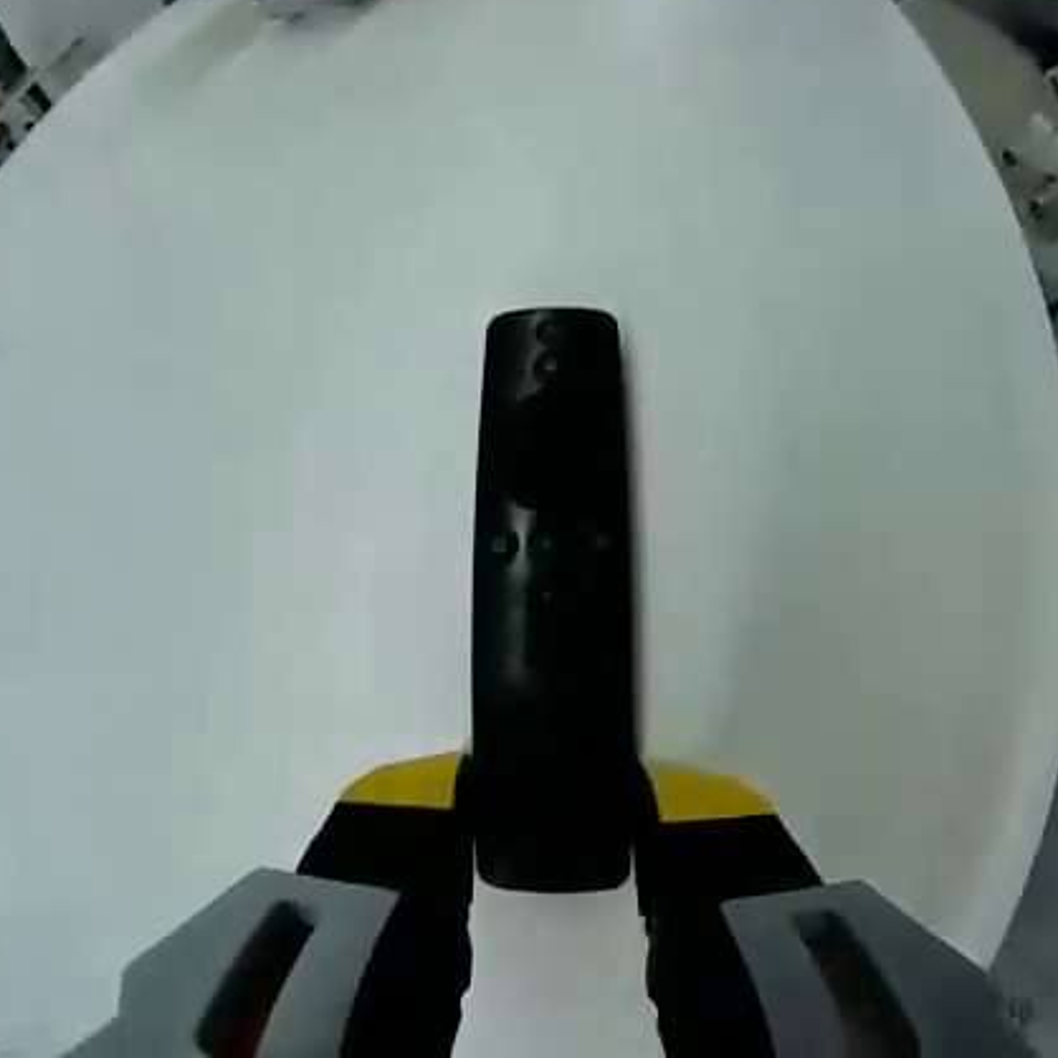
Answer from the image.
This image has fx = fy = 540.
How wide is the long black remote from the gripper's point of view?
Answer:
It's about 1.4 inches across.
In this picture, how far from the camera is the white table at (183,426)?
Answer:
Roughly 6.1 inches from the viewpoint.
